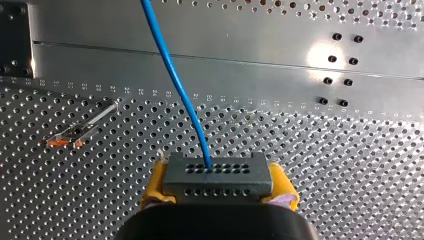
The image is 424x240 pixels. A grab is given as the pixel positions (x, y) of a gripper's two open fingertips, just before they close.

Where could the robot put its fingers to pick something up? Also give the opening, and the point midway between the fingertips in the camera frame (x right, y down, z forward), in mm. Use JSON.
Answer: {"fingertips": [[69, 112], [81, 152]], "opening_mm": 46, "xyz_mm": [-146, 5, 321]}

